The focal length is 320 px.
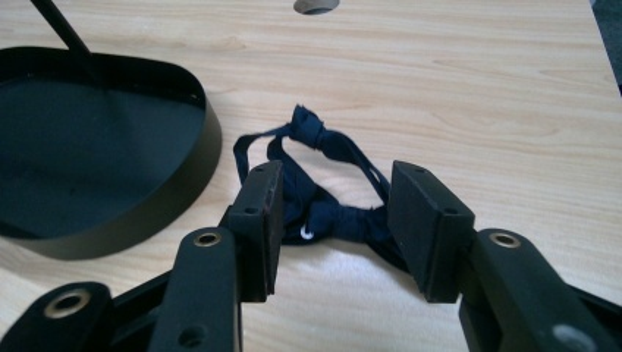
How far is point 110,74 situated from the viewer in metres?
0.28

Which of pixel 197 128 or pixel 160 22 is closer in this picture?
pixel 197 128

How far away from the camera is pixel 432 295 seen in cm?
8.0

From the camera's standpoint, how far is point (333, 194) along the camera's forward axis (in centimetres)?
19.3

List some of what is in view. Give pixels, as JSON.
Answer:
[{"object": "dark navy bow tie", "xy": [322, 169]}]

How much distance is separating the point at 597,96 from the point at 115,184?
0.34 meters

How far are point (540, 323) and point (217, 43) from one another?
0.33 m

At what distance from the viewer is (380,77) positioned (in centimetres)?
25.3

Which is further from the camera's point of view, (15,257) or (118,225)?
(15,257)

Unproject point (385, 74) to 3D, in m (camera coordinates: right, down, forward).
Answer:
(0.061, -0.083, 0.255)

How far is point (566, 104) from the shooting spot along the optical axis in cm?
21.3

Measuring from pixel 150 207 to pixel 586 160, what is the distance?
25.2 centimetres

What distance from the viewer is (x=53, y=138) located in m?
0.25

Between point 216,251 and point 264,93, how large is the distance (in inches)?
8.26

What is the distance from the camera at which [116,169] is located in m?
0.23

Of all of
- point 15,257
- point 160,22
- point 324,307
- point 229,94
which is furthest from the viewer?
point 160,22

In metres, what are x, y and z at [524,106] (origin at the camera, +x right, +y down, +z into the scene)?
(0.148, -0.049, 0.217)

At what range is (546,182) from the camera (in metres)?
0.18
